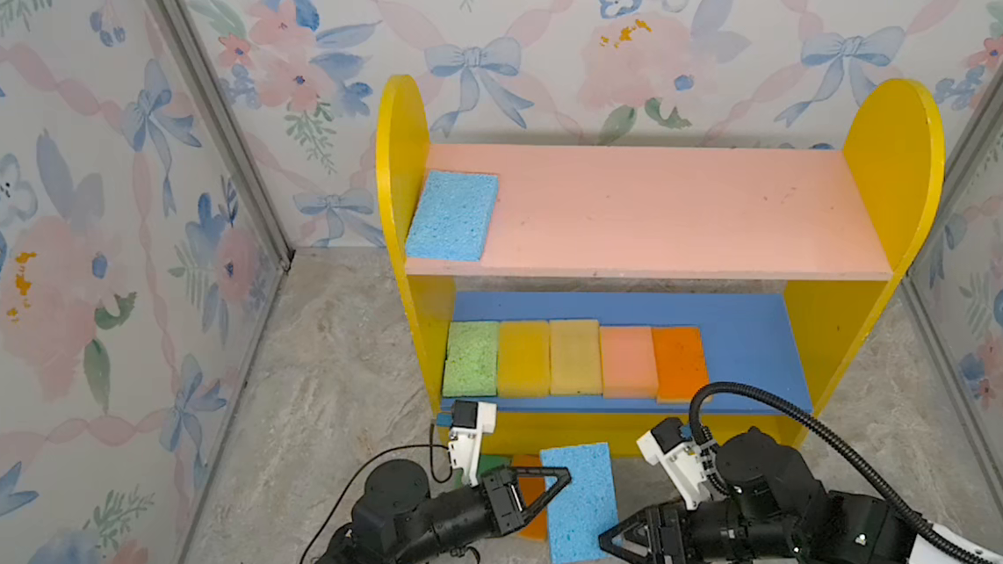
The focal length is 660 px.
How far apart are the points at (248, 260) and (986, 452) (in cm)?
126.0
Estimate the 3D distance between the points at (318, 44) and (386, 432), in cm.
58.3
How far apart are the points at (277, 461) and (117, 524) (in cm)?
20.8
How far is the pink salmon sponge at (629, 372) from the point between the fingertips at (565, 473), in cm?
18.9
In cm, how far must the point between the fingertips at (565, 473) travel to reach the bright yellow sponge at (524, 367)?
19.1
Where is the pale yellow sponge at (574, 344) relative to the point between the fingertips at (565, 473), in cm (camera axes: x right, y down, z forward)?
1.5, -13.6, 16.9
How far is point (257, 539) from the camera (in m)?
0.892
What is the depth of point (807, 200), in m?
0.721
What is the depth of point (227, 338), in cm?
108.6
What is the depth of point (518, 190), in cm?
71.7
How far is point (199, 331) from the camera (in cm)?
101.1
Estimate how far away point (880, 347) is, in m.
1.101
